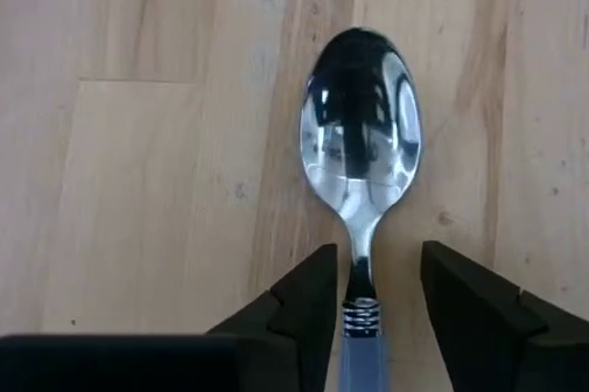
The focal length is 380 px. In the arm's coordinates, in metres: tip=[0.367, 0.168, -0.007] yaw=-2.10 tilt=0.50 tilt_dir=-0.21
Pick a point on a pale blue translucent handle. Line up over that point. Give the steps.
Pale blue translucent handle: pixel (364, 371)
Spot straight below the gripper: (378, 256)
Gap right in the picture ≈ -0.003 m
Gap up in the picture ≈ -0.028 m
Picture right, in the arm's axes = (cos(yaw), sin(yaw)) = (cos(-2.10), sin(-2.10)) = (-0.505, -0.863)
Picture up, in the arm's axes = (-sin(yaw), cos(yaw)) = (0.863, -0.505)
Move = gap right * picture right + gap up * picture up = -0.003 * (-0.505, -0.863) + (-0.028) * (0.863, -0.505) = (-0.023, 0.017) m
New position = tip + move = (0.367, 0.168) + (-0.023, 0.017) = (0.344, 0.185) m
Distance to move = sqrt((-0.023)^2 + 0.017^2) = 0.029 m
Lined up before the move (within 0.02 m)? 0.029 >= 0.02, so no
